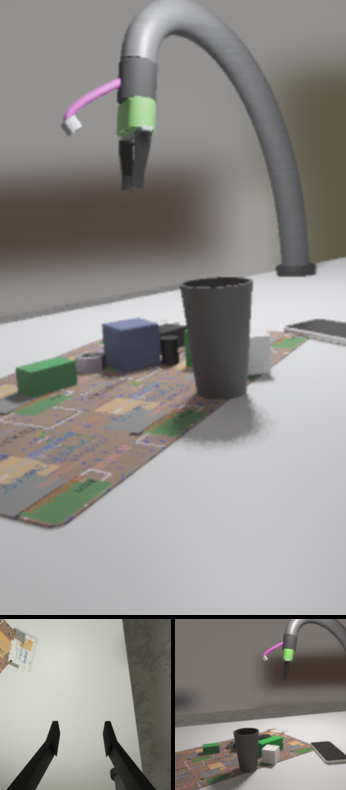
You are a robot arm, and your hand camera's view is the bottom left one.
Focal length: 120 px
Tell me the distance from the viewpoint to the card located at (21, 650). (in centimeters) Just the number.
28.7
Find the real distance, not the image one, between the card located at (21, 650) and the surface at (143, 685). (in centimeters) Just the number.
105.2
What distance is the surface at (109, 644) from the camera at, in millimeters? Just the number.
277
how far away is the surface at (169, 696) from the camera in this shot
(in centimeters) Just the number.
115.8
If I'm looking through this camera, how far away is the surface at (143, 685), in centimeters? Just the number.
111.2
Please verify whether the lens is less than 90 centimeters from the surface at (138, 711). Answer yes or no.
No.
